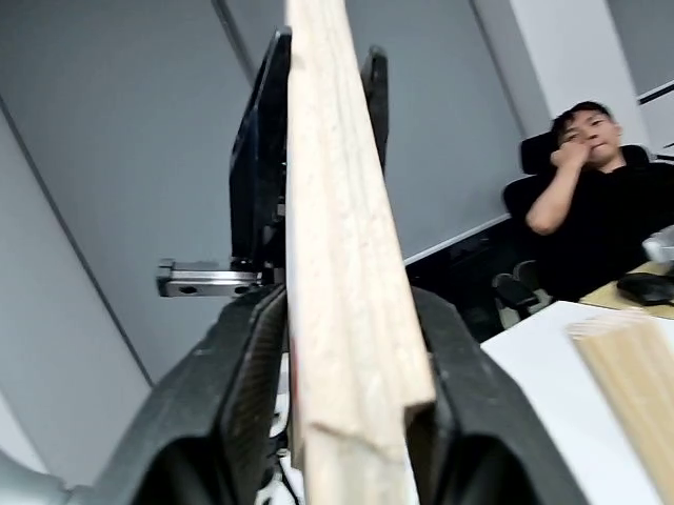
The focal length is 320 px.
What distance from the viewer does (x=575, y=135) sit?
1.053 m

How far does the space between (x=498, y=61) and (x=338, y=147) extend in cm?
181.9

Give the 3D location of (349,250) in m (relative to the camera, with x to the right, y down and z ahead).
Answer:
(0.003, -0.005, 0.075)

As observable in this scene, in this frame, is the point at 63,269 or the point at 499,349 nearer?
the point at 499,349

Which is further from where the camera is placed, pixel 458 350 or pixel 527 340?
pixel 527 340

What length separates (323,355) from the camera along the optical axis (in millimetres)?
64

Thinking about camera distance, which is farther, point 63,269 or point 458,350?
point 63,269

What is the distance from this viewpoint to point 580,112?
3.462ft

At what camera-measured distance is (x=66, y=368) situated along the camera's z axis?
3.290 feet

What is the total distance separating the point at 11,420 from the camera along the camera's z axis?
764 millimetres

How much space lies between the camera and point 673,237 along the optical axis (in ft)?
1.907

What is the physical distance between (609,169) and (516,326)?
2.595ft

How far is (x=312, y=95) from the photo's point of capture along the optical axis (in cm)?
10.4

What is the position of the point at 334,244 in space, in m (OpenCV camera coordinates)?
(0.000, -0.006, 0.076)

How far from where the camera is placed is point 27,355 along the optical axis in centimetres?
89.1

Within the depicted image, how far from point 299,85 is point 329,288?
0.075 m

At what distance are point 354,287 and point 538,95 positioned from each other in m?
1.721
